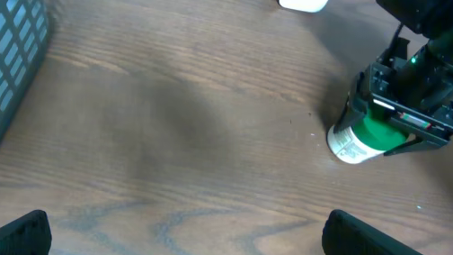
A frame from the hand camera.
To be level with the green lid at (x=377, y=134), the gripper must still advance 25 cm.
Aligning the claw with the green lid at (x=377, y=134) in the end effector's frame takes 24 cm to the right and 10 cm down.
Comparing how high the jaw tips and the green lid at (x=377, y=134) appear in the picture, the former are lower.
